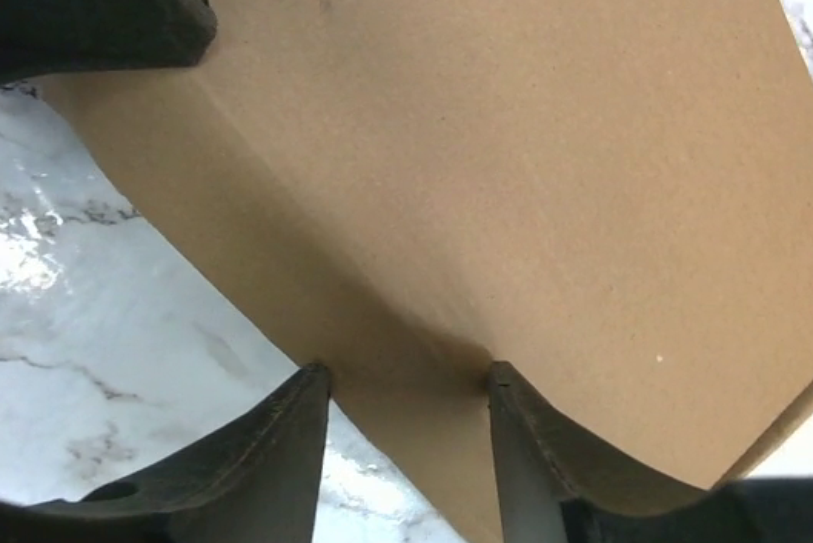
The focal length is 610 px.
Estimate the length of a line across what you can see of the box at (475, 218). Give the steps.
Actual span: about 17.2 cm
Edge pixels: (287, 353), (780, 3)
Span in pixels = sqrt((780 - 287)^2 + (353 - 3)^2) = 605 px
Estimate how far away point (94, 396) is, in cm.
15.6
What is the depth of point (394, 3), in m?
0.131
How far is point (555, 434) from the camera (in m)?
0.094
